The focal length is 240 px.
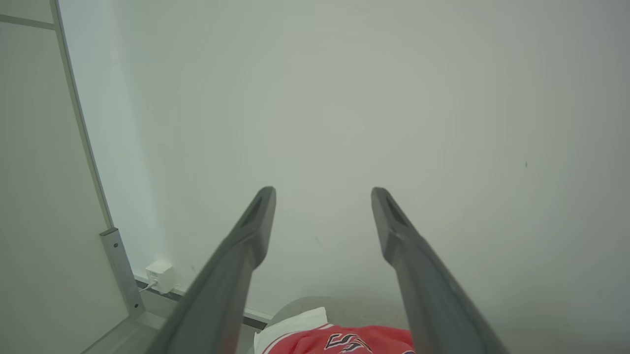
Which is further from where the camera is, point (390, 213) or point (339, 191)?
point (339, 191)

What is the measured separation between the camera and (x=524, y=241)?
428 mm

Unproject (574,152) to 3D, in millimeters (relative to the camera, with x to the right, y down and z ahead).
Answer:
(433, -57, 373)

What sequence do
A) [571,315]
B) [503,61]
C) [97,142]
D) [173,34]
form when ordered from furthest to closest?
[97,142]
[173,34]
[571,315]
[503,61]

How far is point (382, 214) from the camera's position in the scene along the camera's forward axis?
9.2 cm

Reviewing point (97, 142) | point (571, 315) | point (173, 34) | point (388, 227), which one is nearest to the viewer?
point (388, 227)

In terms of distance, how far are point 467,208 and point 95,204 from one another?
930 millimetres

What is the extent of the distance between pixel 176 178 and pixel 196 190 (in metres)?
0.076

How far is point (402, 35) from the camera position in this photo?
41.8 cm

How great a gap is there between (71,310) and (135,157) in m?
0.455

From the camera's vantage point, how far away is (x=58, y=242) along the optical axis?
22.31 inches

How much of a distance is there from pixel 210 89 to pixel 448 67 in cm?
52.0

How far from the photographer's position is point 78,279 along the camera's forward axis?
1.985ft

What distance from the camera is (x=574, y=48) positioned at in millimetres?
342

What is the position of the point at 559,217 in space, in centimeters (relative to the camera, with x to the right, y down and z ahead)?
(43.5, 5.6, 40.1)

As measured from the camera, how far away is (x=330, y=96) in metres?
0.487

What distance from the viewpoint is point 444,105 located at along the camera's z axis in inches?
16.70

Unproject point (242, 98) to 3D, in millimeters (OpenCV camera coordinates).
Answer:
(-169, -206, 554)

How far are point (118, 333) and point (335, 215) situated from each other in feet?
2.614

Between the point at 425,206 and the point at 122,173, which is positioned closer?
the point at 425,206

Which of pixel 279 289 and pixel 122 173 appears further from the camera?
pixel 122 173

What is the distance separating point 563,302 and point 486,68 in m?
0.467

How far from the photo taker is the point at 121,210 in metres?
0.818
